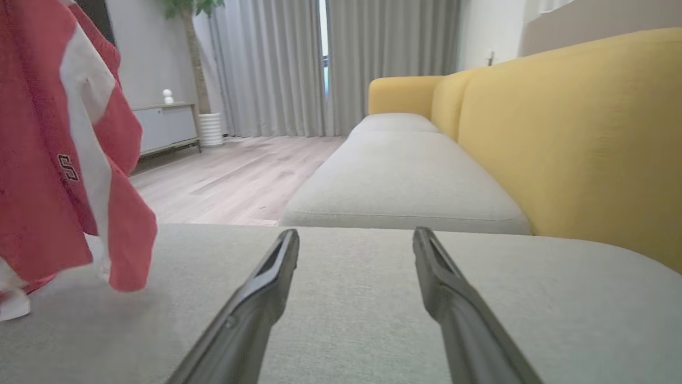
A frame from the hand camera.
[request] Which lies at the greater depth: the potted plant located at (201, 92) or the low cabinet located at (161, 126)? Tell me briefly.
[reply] The potted plant, it's more distant.
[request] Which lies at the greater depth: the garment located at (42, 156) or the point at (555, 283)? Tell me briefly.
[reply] The point at (555, 283), it's more distant.
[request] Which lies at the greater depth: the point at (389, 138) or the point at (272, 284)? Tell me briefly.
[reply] The point at (389, 138), it's more distant.
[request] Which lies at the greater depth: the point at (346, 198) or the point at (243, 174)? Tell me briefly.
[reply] The point at (243, 174), it's more distant.
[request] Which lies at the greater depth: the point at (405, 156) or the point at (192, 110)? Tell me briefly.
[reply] The point at (192, 110), it's more distant.
